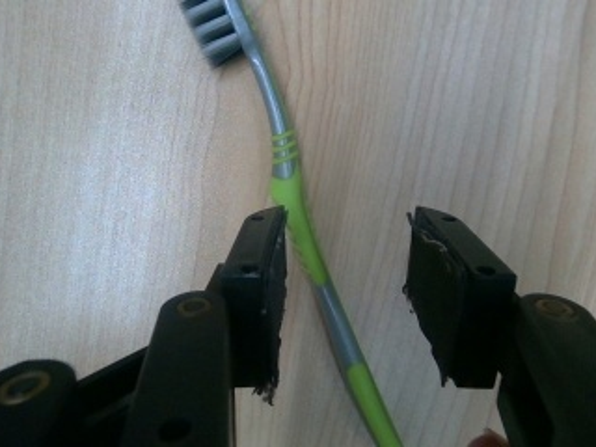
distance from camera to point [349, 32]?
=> about 13 cm
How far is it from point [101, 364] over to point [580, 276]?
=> about 18 cm
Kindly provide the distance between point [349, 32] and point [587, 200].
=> about 11 cm
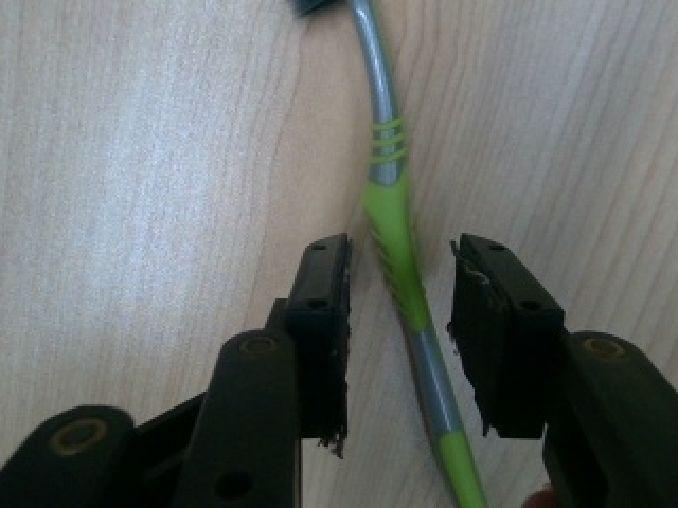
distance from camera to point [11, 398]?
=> about 13 cm
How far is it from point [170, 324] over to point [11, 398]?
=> about 5 cm
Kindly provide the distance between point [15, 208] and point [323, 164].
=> about 8 cm
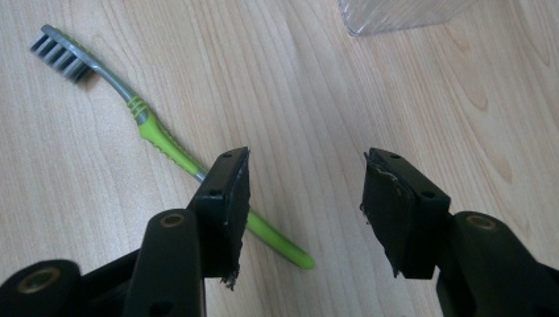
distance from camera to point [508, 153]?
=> about 19 cm
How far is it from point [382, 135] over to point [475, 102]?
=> about 7 cm
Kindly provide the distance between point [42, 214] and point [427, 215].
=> about 17 cm
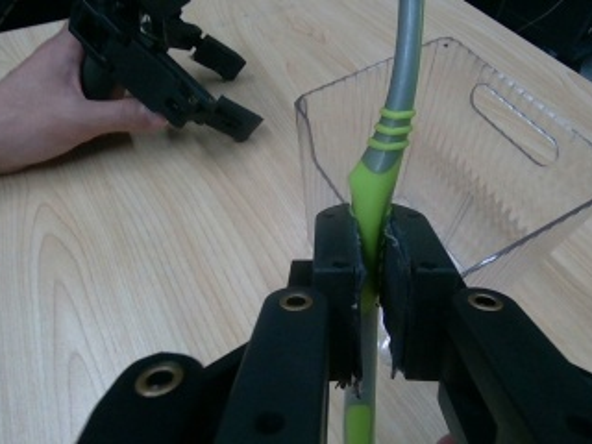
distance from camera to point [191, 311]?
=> about 24 cm
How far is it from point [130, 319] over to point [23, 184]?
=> about 14 cm
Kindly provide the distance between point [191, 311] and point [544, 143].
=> about 20 cm
